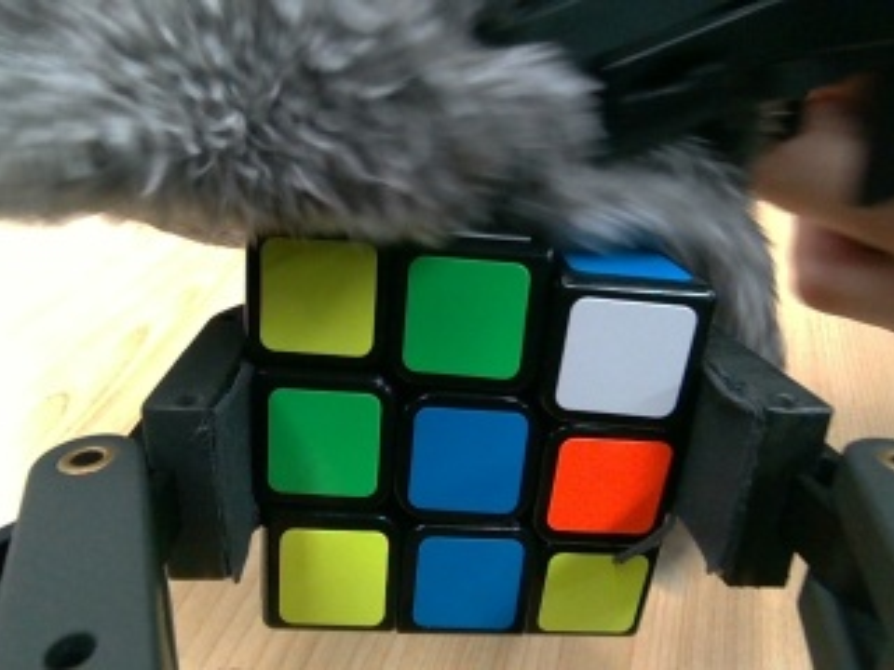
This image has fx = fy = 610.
[request] Is the colourful puzzle cube at <470, 448> more than 1 inch in width?
[reply] Yes.
[request] What's the camera's distance to the colourful puzzle cube at <470, 448> (inches)? Say it as you would aloud.
[reply] Three inches.
[request] In this picture, how far from the camera is the grey cloth at <219, 113> (inches)? Say it as you would aloud.
[reply] Three inches.
